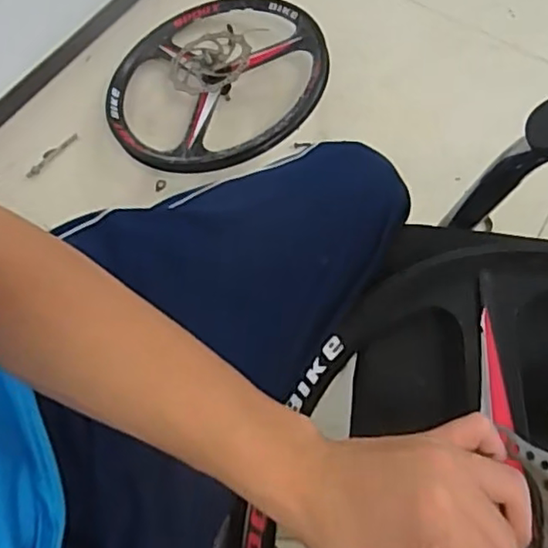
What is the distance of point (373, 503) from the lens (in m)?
0.333

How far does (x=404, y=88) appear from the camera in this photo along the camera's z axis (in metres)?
1.100

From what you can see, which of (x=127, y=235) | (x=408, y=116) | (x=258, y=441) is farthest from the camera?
(x=408, y=116)

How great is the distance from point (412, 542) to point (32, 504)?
24.2 cm

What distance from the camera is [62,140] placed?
44.35 inches

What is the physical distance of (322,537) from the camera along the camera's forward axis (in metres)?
0.352

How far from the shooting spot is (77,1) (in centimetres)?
116.3

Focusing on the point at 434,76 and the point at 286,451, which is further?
the point at 434,76

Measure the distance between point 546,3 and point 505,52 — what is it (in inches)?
8.91

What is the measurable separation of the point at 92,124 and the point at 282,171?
2.320 ft

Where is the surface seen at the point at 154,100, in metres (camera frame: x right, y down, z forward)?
(-0.226, -0.332, 1.138)

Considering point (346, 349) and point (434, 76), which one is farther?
point (434, 76)

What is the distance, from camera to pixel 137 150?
1.040m

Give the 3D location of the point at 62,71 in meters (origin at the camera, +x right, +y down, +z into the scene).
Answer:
(-0.414, -0.399, 1.172)

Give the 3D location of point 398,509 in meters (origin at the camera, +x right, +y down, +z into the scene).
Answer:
(0.061, 0.108, 0.327)

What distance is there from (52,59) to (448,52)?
2.545 ft

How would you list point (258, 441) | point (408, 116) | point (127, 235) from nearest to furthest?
point (258, 441) < point (127, 235) < point (408, 116)

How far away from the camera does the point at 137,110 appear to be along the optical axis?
114.3 cm

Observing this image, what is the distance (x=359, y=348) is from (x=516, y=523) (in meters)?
0.199

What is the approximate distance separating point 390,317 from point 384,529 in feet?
0.671

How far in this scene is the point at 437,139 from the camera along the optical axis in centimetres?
101.7

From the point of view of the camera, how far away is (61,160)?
3.679ft

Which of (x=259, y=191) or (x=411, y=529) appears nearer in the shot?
(x=411, y=529)
